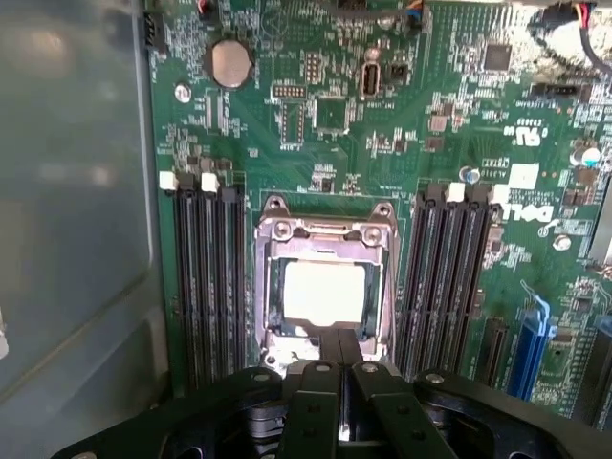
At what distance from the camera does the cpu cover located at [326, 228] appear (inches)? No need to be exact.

8 inches

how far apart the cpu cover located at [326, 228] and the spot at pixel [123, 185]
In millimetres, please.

98 millimetres

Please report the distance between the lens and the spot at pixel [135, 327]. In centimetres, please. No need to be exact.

19 centimetres

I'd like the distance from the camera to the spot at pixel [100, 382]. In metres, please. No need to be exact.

0.16 metres

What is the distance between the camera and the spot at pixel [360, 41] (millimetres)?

170 millimetres

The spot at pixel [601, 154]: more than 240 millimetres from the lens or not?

No

